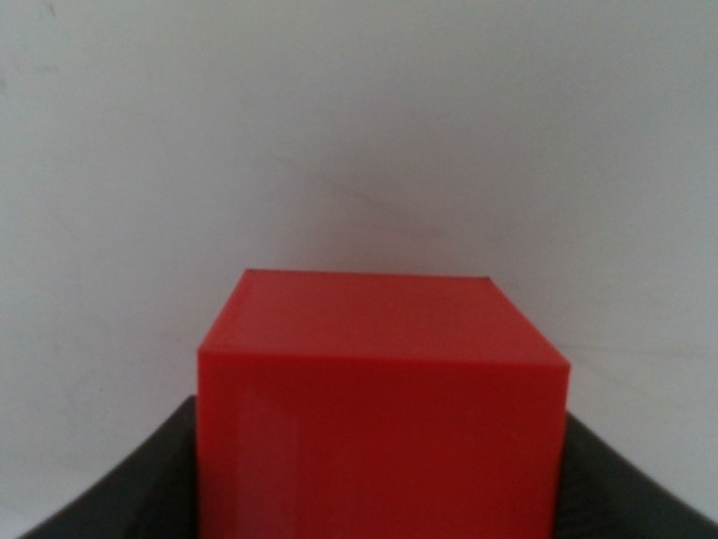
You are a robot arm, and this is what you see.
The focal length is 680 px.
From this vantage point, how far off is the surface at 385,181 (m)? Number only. 0.152
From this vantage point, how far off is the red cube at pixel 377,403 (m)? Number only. 0.102
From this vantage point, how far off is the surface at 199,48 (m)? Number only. 0.144
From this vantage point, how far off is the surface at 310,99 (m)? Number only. 0.147
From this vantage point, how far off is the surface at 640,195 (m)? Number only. 0.154
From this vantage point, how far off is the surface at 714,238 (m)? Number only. 0.156
